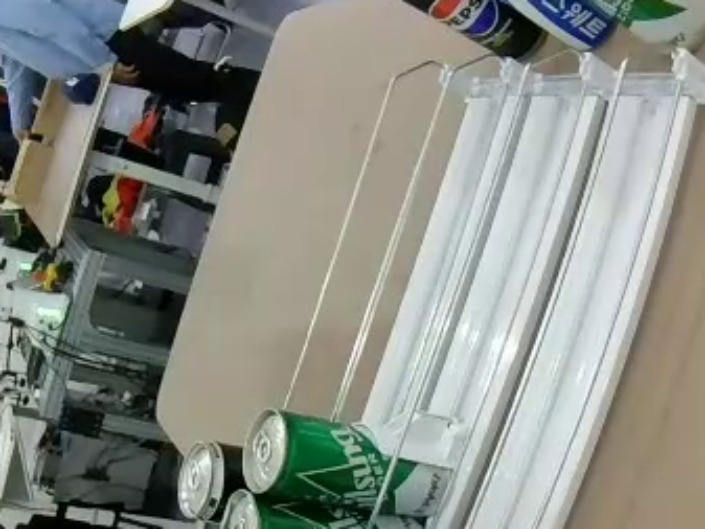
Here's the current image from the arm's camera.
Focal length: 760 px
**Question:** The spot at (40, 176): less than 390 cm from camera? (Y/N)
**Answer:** Y

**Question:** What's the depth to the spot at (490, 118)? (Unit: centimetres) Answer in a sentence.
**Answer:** In this image, the depth of the spot at (490, 118) is roughly 57.6 cm.

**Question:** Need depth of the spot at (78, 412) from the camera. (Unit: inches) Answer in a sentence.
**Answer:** The distance from the camera to the spot at (78, 412) is 110.0 in.

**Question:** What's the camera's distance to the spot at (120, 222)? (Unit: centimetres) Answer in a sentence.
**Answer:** The range from the camera to the spot at (120, 222) is 416.0 cm.

